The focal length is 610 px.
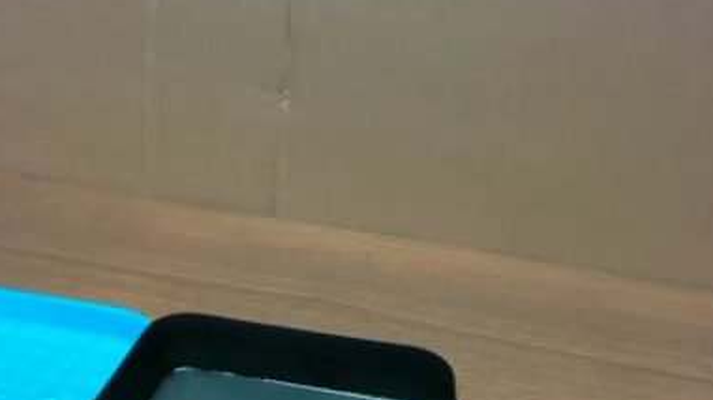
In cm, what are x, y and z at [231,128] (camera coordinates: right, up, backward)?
(-12.8, 7.2, -62.9)

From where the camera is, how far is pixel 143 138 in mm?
647

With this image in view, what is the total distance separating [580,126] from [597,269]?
0.485ft

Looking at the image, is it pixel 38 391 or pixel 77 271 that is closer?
pixel 38 391

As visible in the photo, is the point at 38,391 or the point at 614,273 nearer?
the point at 38,391

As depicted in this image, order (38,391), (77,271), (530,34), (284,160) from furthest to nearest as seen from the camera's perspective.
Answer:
(284,160), (530,34), (77,271), (38,391)

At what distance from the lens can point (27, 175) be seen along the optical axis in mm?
672

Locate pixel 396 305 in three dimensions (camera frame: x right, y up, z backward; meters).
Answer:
(0.034, -0.088, -0.503)

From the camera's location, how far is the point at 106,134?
25.65 inches

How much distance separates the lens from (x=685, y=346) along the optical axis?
493mm

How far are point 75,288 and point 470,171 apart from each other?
373 mm

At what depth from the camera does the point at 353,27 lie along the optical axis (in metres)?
0.583

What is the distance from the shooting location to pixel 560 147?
59.0 centimetres

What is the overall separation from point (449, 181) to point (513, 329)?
0.181 m

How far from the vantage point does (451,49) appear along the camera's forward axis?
1.891ft

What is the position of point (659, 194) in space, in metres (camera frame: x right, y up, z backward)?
(0.291, 0.005, -0.590)

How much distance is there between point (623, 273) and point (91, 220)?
532 millimetres

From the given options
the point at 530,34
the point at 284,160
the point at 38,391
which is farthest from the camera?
the point at 284,160

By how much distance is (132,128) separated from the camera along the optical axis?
64.5 centimetres

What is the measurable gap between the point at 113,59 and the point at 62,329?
1.047 feet

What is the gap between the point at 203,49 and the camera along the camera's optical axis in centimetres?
60.9

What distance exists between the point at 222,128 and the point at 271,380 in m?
0.323

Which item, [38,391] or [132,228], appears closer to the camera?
[38,391]
